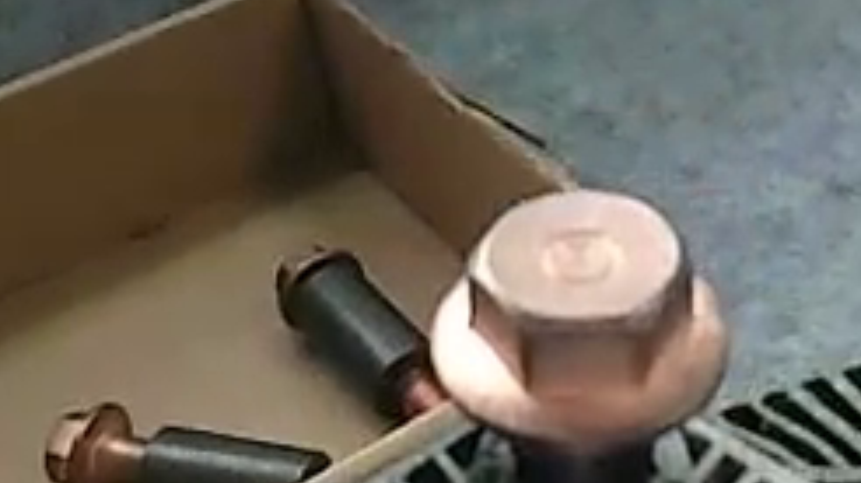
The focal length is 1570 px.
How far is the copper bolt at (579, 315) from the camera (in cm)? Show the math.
Physical span ≈ 1.8 cm
Edge pixels: (579, 194), (579, 446)
Apparent span = 446 - 194 = 252 px
Distance from the camera = focal length · physical span / apparent span = 1570 · 1.8 / 252 = 11.2 cm
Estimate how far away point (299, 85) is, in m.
0.392
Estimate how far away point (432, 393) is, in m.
0.321
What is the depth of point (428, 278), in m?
0.364
